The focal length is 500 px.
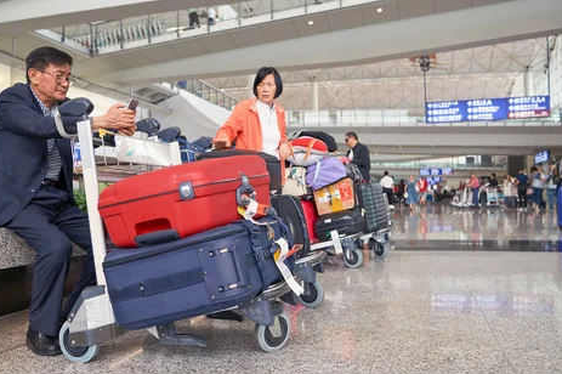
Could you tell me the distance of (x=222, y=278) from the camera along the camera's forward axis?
2.00 metres

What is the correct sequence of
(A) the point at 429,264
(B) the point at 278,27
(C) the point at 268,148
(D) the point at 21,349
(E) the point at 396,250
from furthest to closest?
(B) the point at 278,27 → (E) the point at 396,250 → (A) the point at 429,264 → (C) the point at 268,148 → (D) the point at 21,349

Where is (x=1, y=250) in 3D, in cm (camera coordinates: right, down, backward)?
(-149, 34, -260)

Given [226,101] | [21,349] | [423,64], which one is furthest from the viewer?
[423,64]

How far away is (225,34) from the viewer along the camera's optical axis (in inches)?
592

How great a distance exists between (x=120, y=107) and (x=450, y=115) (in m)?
30.4

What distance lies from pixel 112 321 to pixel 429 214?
1885 centimetres

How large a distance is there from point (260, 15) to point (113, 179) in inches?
501

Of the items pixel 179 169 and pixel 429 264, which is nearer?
pixel 179 169

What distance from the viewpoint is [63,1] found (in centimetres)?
1080

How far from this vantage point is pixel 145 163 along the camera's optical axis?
2.59 meters

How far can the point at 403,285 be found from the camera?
4.10 m

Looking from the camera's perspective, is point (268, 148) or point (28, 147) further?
point (268, 148)

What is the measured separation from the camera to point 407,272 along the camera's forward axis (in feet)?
15.8

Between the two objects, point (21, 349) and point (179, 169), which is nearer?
point (179, 169)

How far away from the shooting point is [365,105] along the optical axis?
6148cm

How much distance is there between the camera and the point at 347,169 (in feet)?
16.0

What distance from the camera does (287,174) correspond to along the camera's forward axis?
4204mm

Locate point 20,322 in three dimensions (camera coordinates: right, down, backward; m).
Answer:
(-1.64, 0.85, -3.07)

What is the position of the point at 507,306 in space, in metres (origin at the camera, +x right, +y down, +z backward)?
(1.46, 0.77, -3.22)

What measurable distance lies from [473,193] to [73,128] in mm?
31445

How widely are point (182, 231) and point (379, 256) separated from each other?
4.27 meters

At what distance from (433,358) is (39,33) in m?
14.3
